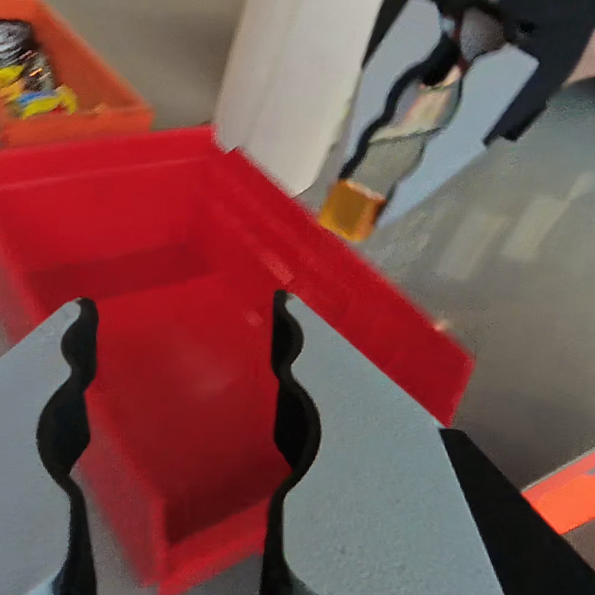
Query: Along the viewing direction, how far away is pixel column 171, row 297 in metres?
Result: 0.488 m
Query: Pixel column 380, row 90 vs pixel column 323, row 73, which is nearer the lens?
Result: pixel column 380, row 90
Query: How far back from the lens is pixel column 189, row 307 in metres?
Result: 0.484 m
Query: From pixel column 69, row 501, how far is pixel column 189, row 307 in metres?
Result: 0.415 m
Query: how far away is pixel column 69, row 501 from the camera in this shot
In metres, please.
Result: 0.075 m
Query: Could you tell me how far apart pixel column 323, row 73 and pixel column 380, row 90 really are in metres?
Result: 0.246 m
